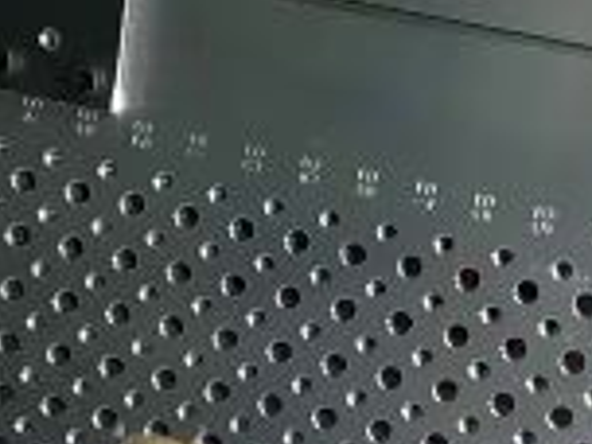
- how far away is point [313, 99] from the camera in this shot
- Its depth is about 391 millimeters.
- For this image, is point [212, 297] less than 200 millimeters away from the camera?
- No.
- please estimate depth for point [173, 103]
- I'd say 405 millimeters.
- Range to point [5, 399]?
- I'd estimate 443 millimeters.
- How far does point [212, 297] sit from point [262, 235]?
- The distance is about 30 millimeters.
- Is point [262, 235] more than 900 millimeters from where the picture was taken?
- No.
